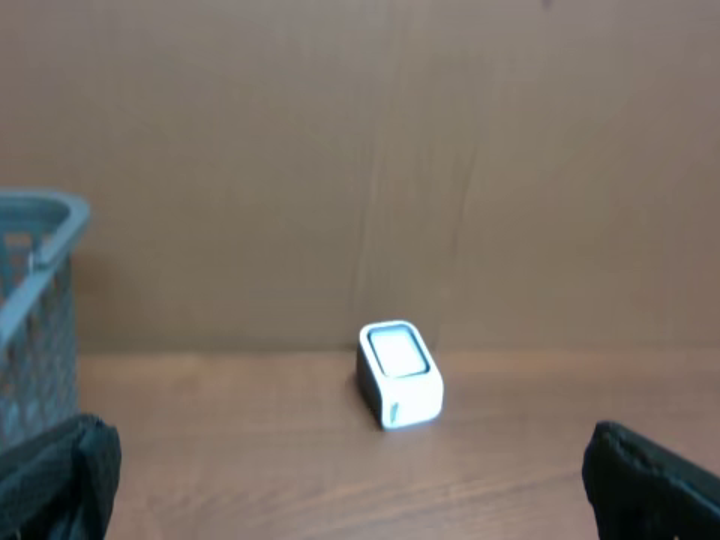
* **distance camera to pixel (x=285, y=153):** 62.9 cm
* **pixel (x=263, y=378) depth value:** 69.6 cm
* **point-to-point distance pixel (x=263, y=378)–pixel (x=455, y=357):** 30.9 cm
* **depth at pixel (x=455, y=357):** 79.4 cm
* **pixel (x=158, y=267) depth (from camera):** 66.8 cm
